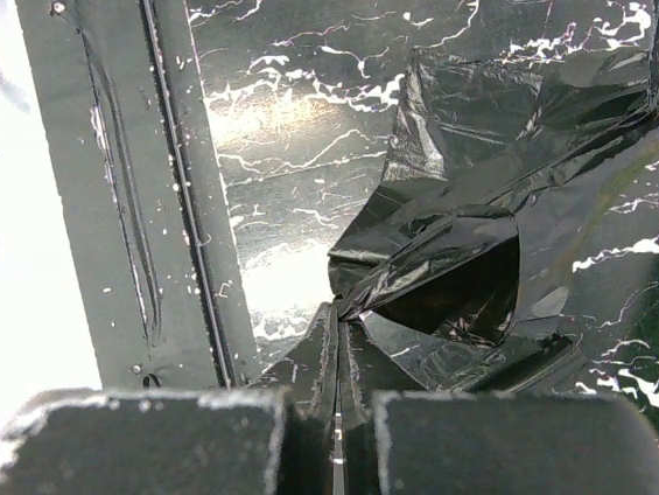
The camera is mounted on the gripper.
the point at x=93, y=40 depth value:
441 millimeters.
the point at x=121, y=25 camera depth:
438 millimeters.
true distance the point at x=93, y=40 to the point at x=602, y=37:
460 millimeters.
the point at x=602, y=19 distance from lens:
381 millimeters.
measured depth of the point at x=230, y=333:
448 millimeters.
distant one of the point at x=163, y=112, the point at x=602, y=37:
The point at x=163, y=112.
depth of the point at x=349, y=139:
413 millimeters.
